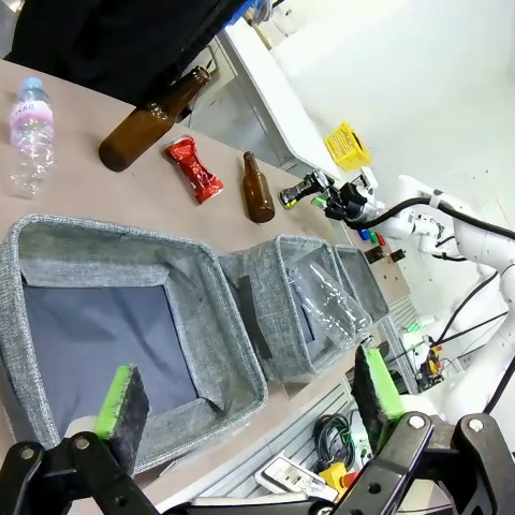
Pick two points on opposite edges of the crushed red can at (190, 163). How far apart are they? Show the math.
Real span ≈ 12.1 cm
Edge pixels: (175, 139), (213, 197)
Apparent span = √((213 - 175)² + (197 - 139)²) = 69 px
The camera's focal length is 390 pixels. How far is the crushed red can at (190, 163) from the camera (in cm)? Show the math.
Distance = focal length · real span / apparent span = 390 · 12.1 / 69 = 68.4 cm
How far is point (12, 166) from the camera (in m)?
0.39
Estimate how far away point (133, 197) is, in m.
0.55
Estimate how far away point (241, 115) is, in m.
2.23
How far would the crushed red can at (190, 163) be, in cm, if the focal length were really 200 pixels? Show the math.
Distance = focal length · real span / apparent span = 200 · 12.1 / 69 = 35.1 cm
